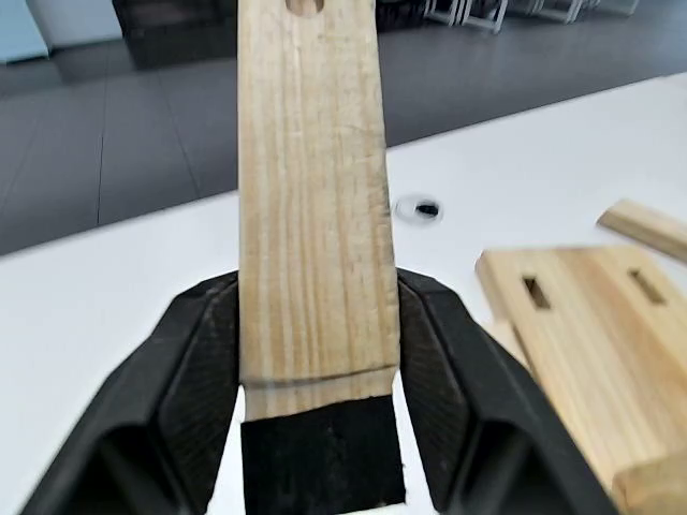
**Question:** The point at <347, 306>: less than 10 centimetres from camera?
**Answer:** Yes.

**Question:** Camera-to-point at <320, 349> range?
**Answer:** 8.0 centimetres.

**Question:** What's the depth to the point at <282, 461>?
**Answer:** 7.6 centimetres.

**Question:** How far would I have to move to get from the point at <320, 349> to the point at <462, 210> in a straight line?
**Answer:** 37.5 centimetres.

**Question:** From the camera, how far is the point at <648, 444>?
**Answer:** 18.6 centimetres.

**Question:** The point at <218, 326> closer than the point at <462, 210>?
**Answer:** Yes.

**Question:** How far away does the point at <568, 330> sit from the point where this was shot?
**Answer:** 24.2 centimetres.

